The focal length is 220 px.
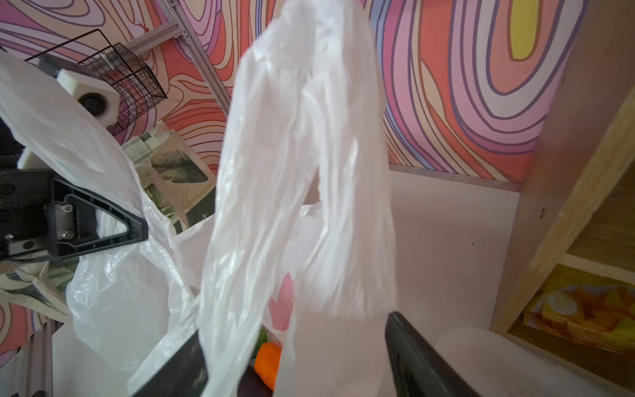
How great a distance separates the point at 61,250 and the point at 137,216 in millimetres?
72

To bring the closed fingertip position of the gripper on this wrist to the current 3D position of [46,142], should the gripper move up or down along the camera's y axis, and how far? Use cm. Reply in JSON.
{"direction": "up", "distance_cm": 8.1}

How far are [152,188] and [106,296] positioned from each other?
0.635 ft

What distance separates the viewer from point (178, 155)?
358mm

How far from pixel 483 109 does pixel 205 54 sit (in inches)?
28.94

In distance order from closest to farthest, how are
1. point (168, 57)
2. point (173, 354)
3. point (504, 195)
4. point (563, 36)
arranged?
point (173, 354)
point (563, 36)
point (504, 195)
point (168, 57)

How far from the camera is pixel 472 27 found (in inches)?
11.84

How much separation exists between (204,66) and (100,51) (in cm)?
25.1

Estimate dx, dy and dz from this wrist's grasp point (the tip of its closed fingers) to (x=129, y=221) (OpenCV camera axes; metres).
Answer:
(-0.135, -0.033, 0.078)

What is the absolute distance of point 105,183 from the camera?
15.4cm

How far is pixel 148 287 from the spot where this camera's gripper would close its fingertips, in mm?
169

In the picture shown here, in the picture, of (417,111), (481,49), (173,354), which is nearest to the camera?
(173,354)

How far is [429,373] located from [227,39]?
2.412ft

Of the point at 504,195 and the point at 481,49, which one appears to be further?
the point at 504,195

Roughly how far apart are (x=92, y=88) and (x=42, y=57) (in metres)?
0.04

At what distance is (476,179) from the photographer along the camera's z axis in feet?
1.36

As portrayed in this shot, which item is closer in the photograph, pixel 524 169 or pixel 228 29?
pixel 524 169

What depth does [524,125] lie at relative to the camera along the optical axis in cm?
33.2

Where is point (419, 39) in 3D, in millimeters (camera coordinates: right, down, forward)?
(179, -230, 344)

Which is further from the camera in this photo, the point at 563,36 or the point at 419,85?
the point at 419,85

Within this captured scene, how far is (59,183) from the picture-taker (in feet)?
0.56

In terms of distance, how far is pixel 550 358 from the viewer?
22.5 cm

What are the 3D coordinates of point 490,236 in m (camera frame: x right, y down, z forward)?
(0.275, 0.054, 0.327)

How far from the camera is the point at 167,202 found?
36.3 cm

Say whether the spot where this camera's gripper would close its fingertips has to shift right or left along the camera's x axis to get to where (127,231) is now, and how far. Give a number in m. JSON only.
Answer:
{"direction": "left", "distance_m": 0.137}

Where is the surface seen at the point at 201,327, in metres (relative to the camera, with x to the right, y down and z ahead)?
(-0.034, 0.039, 0.072)

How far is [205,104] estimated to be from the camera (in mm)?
742
